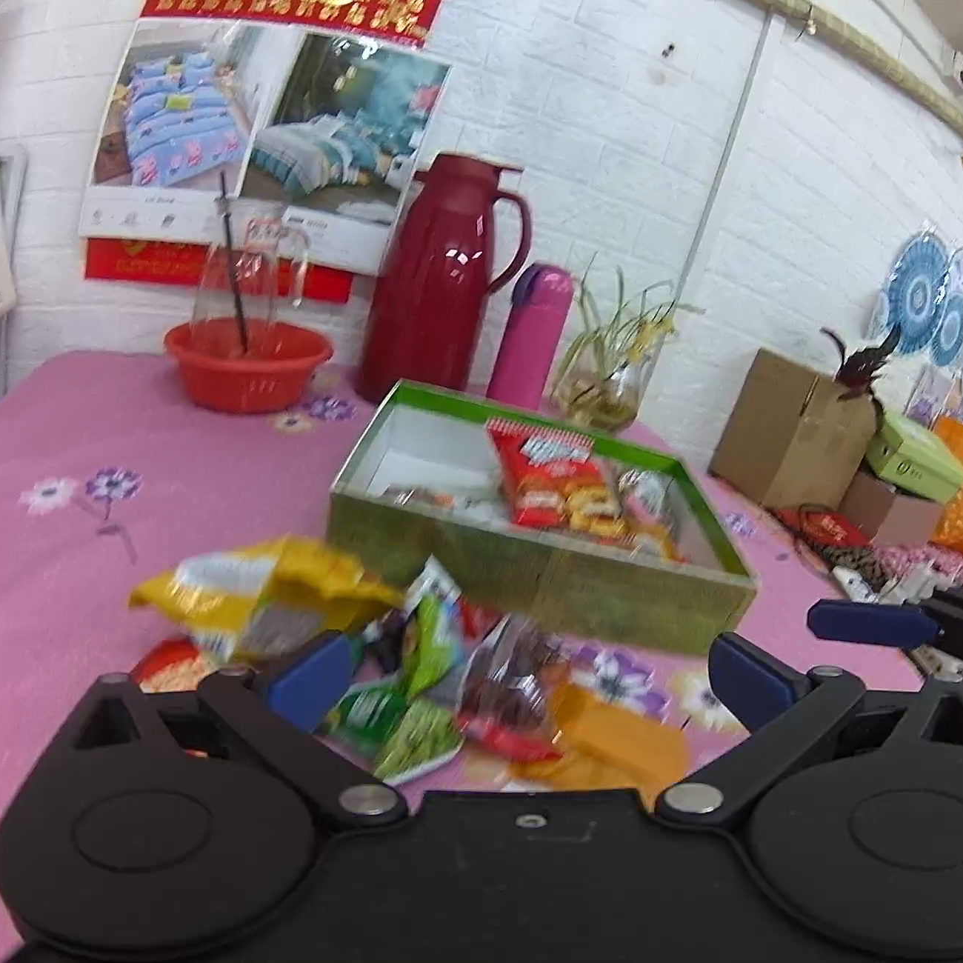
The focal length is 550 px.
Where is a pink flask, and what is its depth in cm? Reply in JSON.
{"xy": [530, 334], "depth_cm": 58.7}
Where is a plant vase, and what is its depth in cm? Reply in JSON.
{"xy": [600, 386], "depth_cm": 71.6}
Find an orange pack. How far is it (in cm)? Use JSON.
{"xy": [622, 741], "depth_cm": 26.0}
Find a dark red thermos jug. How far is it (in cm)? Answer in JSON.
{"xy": [437, 282], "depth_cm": 56.2}
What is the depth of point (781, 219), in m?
0.784
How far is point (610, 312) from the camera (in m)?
0.780
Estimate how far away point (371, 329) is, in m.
0.592
